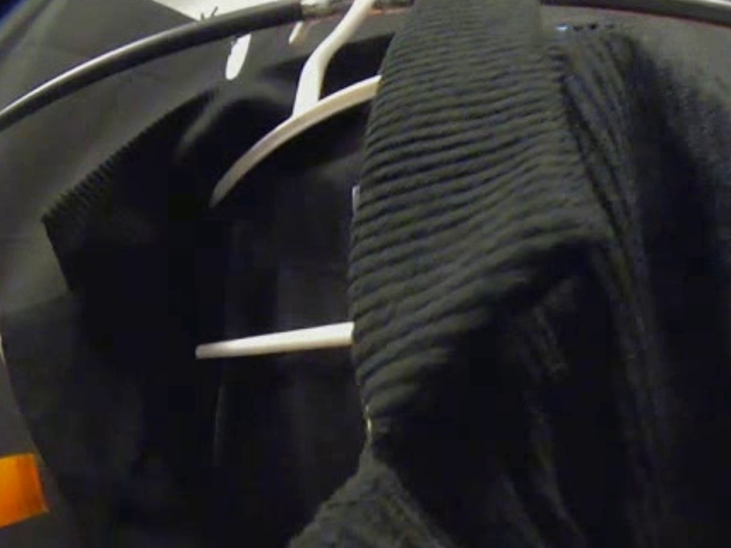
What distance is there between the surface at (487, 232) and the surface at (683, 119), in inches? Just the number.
2.1
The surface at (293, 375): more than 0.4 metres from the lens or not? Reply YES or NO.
NO
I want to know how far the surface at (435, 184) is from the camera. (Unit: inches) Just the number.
3.7
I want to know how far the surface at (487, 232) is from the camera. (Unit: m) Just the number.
0.084
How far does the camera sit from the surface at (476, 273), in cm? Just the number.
8.1
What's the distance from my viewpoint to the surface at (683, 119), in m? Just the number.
0.096
